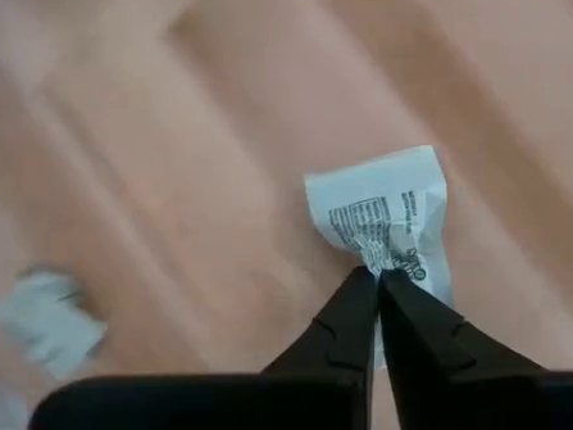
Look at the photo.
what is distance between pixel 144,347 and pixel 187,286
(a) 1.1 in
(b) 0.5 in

a

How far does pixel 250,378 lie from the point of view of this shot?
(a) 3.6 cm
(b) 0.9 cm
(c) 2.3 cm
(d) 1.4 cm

a

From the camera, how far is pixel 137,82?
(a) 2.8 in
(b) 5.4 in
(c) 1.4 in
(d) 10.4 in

b

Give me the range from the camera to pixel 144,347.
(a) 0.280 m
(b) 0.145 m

b

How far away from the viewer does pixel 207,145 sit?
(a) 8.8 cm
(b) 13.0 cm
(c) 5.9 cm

b

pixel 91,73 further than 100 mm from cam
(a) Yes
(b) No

a

